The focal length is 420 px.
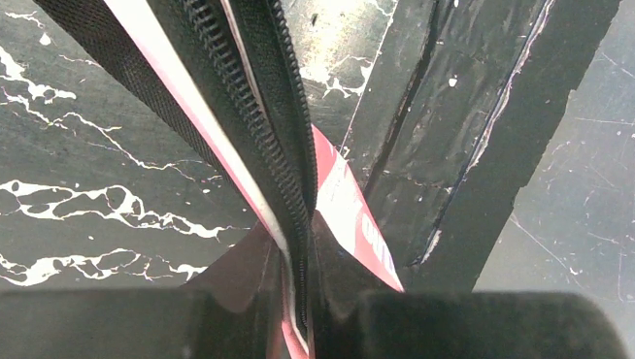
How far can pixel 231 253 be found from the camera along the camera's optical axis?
98 mm

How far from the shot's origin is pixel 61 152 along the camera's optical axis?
26.1 centimetres

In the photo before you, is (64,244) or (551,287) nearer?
(64,244)

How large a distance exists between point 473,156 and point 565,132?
76mm

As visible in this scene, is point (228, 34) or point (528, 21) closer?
point (228, 34)

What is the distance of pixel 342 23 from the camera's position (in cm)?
26.7

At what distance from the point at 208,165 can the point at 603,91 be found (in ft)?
0.978

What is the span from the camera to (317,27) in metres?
0.265

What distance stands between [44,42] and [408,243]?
0.286 m

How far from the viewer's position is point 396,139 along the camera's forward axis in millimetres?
309

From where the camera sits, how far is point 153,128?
0.875 feet

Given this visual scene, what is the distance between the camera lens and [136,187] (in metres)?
0.278

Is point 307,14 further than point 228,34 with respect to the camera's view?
Yes

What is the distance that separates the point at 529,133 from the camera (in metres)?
0.322

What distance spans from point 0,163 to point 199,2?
258 mm

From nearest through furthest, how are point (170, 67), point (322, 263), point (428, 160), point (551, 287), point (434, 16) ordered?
point (170, 67) < point (322, 263) < point (434, 16) < point (428, 160) < point (551, 287)

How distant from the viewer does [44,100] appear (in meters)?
0.247

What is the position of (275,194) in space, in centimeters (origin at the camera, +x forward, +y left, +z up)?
(9.4, 1.0, -0.3)

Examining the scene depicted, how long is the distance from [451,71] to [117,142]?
23.1 cm

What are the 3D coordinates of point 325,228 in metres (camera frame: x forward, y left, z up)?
(0.119, -0.002, -0.014)

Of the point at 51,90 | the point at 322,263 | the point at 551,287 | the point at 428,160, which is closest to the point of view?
the point at 322,263

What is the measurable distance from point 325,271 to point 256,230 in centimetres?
3.4

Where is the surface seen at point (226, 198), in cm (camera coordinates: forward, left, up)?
(29.5, 6.4, -1.3)
